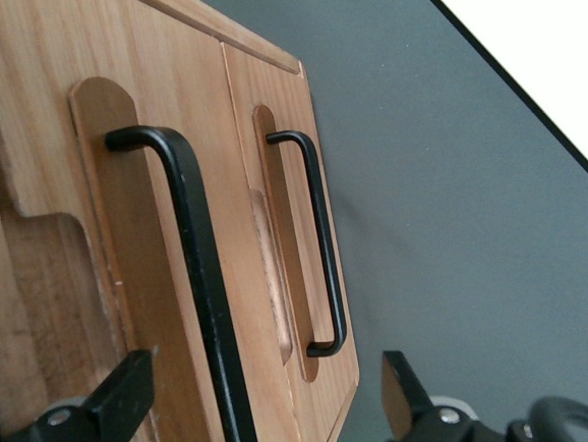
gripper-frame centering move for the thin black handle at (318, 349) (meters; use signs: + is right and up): (0.03, -0.06)
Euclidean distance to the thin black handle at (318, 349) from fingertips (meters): 0.15
